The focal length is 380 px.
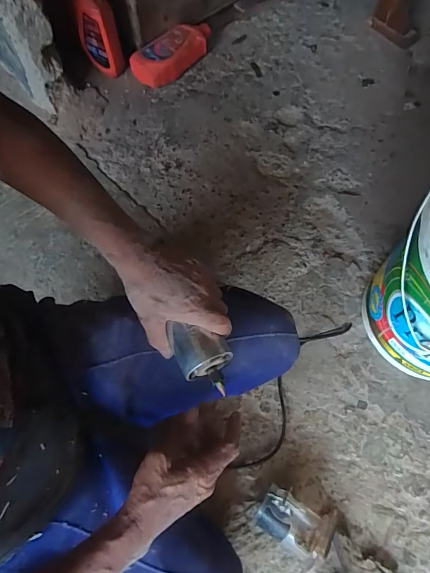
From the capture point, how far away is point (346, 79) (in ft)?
3.42

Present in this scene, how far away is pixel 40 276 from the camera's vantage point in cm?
82.3

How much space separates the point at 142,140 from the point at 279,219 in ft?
1.34

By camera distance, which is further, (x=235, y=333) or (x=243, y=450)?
(x=243, y=450)

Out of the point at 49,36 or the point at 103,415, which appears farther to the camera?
the point at 49,36

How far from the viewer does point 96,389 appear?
444 millimetres

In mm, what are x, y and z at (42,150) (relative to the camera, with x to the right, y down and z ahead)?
(-178, -140, 389)

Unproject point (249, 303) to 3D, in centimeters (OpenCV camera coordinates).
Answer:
(5.1, 2.5, 55.5)

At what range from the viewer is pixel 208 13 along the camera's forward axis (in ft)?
3.47

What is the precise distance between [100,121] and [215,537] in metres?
0.96

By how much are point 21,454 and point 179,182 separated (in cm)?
69.4

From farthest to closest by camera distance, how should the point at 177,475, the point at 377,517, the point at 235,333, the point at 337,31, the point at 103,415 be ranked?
1. the point at 337,31
2. the point at 377,517
3. the point at 235,333
4. the point at 103,415
5. the point at 177,475

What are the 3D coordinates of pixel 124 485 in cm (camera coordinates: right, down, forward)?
(-11.6, 25.3, 47.9)

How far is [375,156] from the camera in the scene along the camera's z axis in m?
0.96

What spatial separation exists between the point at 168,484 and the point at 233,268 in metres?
0.52

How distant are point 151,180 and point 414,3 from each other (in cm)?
96.0

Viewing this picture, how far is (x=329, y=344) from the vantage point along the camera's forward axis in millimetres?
775

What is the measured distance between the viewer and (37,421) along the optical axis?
390mm

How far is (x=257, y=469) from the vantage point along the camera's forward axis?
70.0cm

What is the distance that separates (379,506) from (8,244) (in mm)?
915

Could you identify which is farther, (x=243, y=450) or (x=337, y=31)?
(x=337, y=31)

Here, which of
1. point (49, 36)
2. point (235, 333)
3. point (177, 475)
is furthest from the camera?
point (49, 36)

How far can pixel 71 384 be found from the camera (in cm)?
43.4
